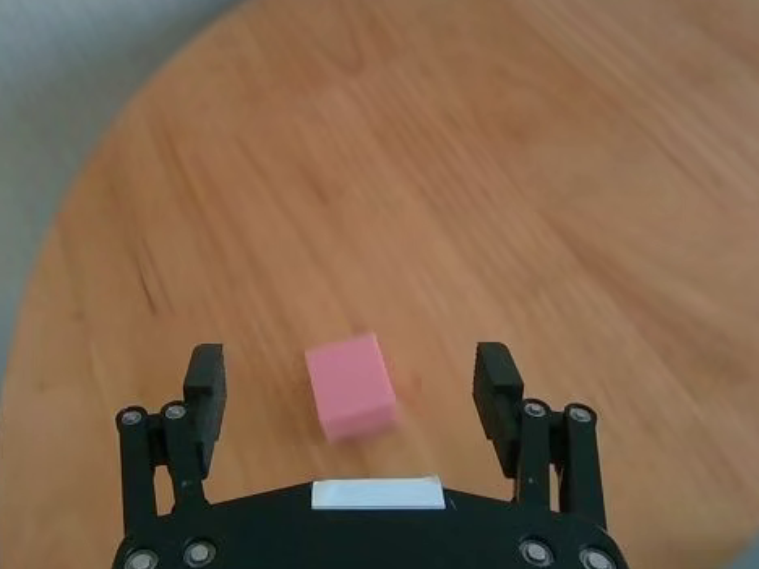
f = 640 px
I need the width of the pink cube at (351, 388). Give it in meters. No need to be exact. 0.03 meters
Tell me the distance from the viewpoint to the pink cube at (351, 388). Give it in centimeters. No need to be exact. 25 centimeters
